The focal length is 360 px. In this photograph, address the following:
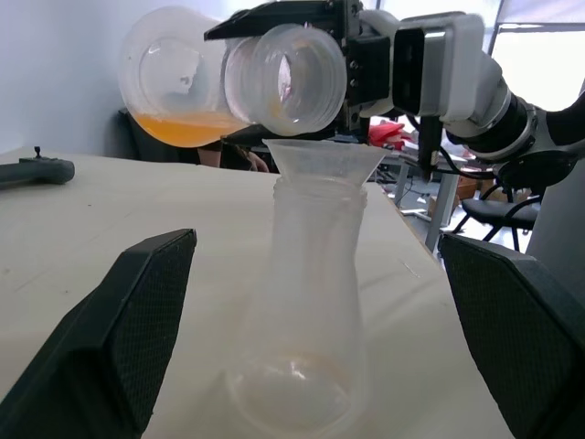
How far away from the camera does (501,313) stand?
7.3 cm

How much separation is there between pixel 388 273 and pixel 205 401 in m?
0.245

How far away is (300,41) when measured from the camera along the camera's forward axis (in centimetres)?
16.9

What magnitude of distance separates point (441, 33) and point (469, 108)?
0.144 feet

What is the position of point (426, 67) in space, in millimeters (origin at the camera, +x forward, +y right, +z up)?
(187, 70, 80)

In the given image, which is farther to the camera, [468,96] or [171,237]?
[468,96]

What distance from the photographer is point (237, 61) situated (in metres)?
0.176

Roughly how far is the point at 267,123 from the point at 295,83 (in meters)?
0.023

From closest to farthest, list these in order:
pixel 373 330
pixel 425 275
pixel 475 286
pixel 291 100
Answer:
pixel 475 286 → pixel 291 100 → pixel 373 330 → pixel 425 275

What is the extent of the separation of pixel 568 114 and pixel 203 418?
0.383m

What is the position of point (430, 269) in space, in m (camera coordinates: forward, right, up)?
(0.403, 0.155, -0.054)

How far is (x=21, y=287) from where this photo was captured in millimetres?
289

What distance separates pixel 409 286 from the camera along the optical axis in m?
0.359

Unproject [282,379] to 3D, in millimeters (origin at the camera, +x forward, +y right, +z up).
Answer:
(218, -5, -96)

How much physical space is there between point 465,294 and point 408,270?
0.324 metres

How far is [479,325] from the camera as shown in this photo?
81 mm

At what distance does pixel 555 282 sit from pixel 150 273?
77 millimetres

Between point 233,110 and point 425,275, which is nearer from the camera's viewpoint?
point 233,110

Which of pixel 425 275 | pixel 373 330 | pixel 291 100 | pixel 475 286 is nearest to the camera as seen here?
pixel 475 286

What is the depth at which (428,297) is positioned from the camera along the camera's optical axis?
1.121ft

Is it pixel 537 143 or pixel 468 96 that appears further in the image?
pixel 537 143

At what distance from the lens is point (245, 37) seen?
174 mm

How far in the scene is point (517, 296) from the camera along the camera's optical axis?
68 mm
